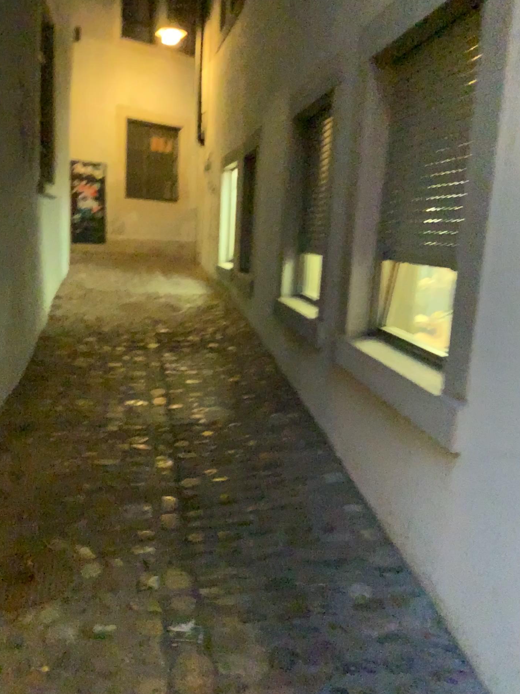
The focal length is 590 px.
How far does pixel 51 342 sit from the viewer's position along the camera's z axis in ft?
14.3

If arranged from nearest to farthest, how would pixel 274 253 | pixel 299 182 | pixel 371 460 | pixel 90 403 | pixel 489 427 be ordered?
pixel 489 427, pixel 371 460, pixel 90 403, pixel 299 182, pixel 274 253

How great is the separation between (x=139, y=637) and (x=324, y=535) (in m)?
0.78

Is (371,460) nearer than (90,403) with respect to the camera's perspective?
Yes

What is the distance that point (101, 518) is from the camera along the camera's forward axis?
2191 mm

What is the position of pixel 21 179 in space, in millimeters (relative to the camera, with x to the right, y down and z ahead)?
(-1559, -1093, 3812)

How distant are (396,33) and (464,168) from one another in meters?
0.80

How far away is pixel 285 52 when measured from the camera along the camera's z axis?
3.89 m

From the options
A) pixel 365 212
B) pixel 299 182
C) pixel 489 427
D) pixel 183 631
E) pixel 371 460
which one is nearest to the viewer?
pixel 489 427

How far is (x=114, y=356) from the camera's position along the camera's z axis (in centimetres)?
421

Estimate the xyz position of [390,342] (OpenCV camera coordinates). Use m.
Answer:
(0.57, -0.02, 2.56)

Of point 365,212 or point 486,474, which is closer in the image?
point 486,474

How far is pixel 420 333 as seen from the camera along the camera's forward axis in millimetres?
2094

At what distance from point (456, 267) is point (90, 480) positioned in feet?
5.55

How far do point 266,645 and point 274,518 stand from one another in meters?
0.64

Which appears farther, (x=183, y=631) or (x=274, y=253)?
(x=274, y=253)

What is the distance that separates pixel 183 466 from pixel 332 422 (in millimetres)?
707

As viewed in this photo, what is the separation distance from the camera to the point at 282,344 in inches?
148

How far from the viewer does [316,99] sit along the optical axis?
10.6ft

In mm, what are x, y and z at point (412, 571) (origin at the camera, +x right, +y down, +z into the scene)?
(487, 715, 1886)

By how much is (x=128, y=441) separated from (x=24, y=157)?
2189 mm

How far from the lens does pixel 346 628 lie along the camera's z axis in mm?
1707

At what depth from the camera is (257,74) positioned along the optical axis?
474cm
